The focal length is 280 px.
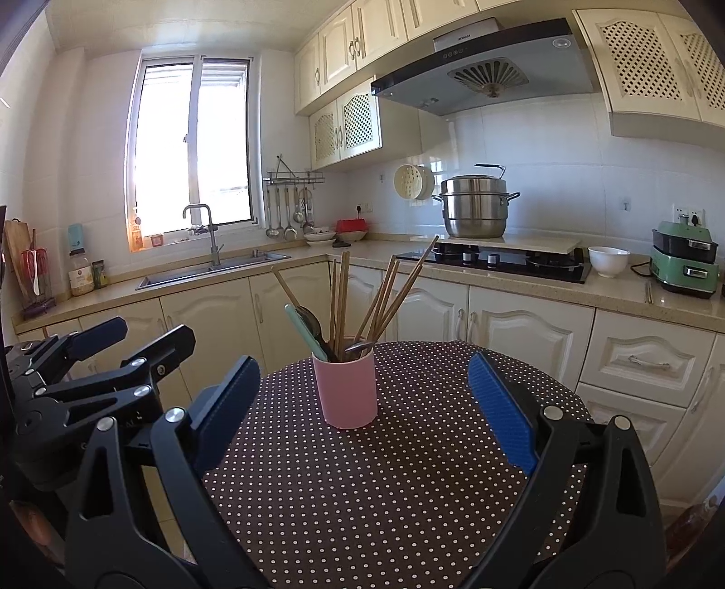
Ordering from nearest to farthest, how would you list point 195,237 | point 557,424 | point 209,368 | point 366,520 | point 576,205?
point 557,424
point 366,520
point 576,205
point 209,368
point 195,237

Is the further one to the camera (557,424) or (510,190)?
(510,190)

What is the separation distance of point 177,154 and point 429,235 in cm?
170.0

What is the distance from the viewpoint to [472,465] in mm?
256

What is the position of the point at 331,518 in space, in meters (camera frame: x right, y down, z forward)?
(-0.033, 0.241, 0.203)

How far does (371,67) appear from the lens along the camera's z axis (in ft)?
3.748

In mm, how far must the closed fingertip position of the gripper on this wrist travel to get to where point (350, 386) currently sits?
225

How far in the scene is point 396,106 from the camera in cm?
135.2

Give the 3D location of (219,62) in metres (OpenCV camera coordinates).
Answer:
(-1.061, -1.593, 1.375)

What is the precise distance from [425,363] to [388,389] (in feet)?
0.346

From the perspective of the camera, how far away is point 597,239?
2.860 ft

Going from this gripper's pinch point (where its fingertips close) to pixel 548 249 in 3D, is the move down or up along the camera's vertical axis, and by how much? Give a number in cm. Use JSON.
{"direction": "up", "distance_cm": 12.7}

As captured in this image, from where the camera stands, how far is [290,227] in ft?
6.164

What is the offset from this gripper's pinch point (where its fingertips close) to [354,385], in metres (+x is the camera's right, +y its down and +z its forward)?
(-0.014, 0.096, 0.204)

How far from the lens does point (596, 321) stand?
1.707 ft

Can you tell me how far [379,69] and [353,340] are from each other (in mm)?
1416

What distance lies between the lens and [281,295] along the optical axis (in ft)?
4.285

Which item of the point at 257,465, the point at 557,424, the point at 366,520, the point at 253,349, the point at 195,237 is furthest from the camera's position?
the point at 195,237

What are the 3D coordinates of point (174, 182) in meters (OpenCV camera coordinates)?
(-1.217, -0.620, 1.408)

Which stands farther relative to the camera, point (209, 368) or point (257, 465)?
point (209, 368)

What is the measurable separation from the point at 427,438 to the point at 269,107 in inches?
81.32

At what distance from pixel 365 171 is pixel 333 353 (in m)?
1.798

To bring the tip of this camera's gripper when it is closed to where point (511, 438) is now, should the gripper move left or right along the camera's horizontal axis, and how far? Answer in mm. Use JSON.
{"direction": "right", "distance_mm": 49}

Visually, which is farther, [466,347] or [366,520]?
[466,347]

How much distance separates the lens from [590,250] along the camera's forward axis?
66.6 cm

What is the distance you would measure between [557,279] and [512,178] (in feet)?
2.282

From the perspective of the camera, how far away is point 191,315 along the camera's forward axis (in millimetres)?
1035
